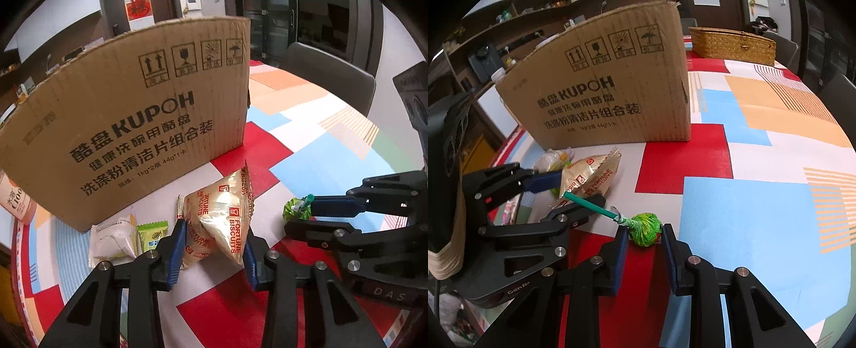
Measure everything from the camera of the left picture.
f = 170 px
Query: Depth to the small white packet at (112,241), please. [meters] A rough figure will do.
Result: It's 0.11 m away.
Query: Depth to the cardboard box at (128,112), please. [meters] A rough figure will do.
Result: It's 0.09 m away.
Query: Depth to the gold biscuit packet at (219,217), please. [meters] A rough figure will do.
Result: It's 0.10 m away.
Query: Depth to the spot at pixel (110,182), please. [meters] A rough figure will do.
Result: It's 0.13 m away.
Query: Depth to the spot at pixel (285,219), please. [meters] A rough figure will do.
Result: It's 0.13 m away.
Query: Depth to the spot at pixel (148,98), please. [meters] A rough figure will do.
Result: It's 0.10 m away.
